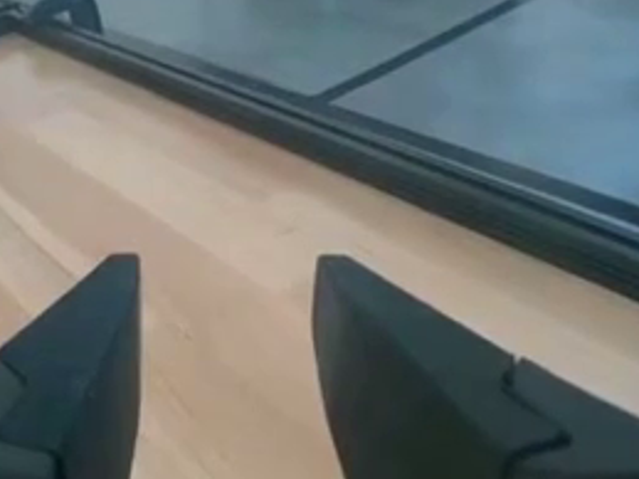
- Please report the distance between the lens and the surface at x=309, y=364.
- 35.0 centimetres
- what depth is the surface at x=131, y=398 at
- 9.2 centimetres
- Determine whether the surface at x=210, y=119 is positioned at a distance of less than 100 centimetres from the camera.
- yes
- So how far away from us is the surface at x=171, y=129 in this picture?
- 54.8 centimetres
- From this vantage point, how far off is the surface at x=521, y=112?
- 235.8 centimetres
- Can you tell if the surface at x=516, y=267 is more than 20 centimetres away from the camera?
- yes
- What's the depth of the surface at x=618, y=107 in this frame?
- 234.8 centimetres
